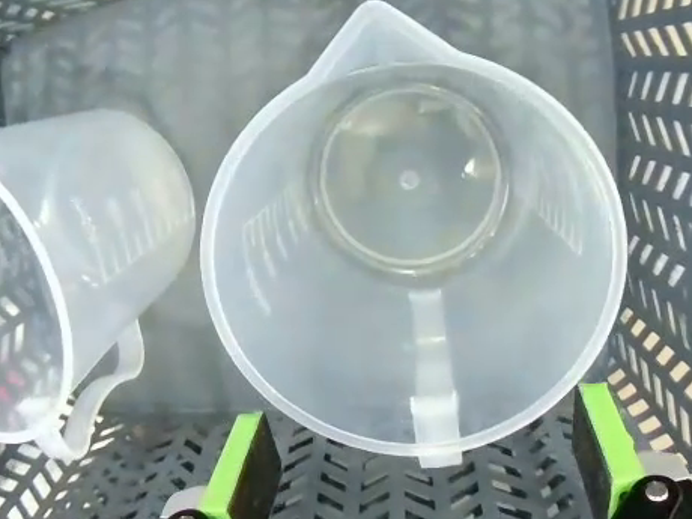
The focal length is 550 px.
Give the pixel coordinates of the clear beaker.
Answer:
(412, 251)

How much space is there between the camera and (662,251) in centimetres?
18.2

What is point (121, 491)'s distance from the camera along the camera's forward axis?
21.5cm

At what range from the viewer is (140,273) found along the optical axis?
18.6cm

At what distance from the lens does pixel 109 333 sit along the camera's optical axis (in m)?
0.16

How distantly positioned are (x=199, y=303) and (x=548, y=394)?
0.17 m

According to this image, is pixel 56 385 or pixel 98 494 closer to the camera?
pixel 56 385

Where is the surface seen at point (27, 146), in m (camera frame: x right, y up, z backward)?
(-0.094, 0.033, -0.141)

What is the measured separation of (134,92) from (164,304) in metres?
0.10

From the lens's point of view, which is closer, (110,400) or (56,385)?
(56,385)

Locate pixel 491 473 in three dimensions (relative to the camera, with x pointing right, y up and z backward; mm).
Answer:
(58, -87, -205)

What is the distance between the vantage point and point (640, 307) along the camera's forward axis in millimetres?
206

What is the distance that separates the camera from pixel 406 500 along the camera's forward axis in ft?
0.65

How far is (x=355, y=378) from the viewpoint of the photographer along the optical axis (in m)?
0.15

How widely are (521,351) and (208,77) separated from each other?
0.16m

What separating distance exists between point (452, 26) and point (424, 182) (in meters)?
0.07

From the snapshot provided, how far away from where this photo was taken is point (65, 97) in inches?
8.73

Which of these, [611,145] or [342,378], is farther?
[611,145]
